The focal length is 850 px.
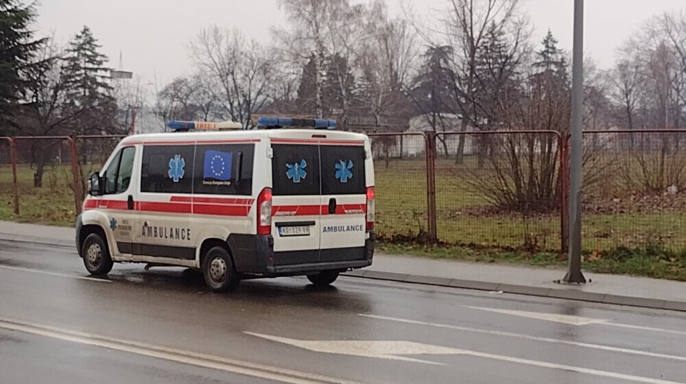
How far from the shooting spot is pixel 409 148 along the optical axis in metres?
16.0

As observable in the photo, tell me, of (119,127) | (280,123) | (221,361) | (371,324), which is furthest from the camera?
(119,127)

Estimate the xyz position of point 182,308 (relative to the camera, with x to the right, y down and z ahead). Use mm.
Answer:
(-1888, 1379, 10031)

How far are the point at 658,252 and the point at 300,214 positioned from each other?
5956mm

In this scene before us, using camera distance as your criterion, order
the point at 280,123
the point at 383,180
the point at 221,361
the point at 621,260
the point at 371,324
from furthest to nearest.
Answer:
the point at 383,180, the point at 621,260, the point at 280,123, the point at 371,324, the point at 221,361

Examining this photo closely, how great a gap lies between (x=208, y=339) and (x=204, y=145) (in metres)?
3.73

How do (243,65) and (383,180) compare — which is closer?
(383,180)

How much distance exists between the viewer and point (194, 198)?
450 inches

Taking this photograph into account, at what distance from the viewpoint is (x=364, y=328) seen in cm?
888

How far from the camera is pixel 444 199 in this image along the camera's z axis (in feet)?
50.8

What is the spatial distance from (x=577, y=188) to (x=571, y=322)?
2794 millimetres

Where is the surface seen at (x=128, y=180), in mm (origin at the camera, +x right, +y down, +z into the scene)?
(-3121, -165, 12391)

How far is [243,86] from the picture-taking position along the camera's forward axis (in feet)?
232

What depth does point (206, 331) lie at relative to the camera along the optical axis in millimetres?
8656

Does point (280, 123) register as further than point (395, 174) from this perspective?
No

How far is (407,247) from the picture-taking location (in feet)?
50.9

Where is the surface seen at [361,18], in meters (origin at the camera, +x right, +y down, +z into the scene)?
(1.29, -11.84, 58.19)

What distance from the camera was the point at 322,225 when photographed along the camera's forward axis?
11.2m

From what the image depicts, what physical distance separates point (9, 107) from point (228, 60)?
30.4 metres

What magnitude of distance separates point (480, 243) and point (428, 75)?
185 ft

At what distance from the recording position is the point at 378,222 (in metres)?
16.4

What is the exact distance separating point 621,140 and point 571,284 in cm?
354
